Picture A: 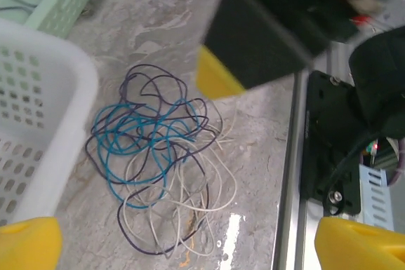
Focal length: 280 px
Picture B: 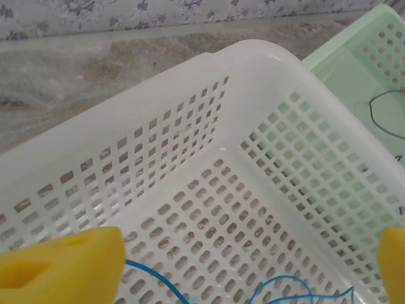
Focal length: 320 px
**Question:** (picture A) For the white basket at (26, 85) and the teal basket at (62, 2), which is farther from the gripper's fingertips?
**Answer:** The teal basket.

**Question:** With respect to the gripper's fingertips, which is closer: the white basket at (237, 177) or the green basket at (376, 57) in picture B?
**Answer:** The white basket.

